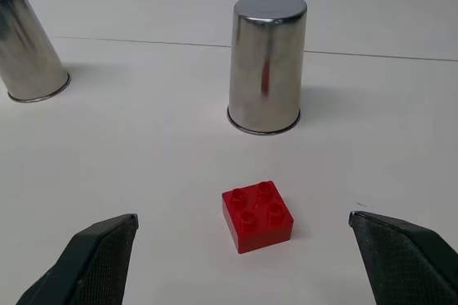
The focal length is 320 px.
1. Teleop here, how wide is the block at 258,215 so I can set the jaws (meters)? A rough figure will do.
About 0.03 m
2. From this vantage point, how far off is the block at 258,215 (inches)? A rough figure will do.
About 7 in
